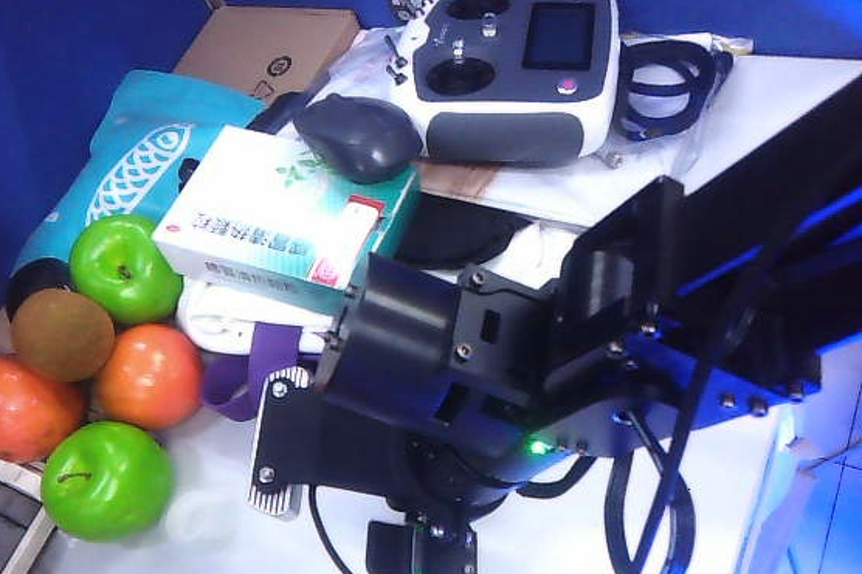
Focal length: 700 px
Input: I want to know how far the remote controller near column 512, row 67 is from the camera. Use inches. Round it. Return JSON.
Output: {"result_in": 18}
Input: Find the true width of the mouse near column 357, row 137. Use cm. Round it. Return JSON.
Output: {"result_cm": 5}
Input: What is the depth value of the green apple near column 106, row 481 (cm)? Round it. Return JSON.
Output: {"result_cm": 45}
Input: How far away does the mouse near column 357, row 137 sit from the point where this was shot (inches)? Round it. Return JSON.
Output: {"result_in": 17}
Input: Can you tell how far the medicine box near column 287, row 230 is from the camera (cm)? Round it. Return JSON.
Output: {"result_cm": 45}
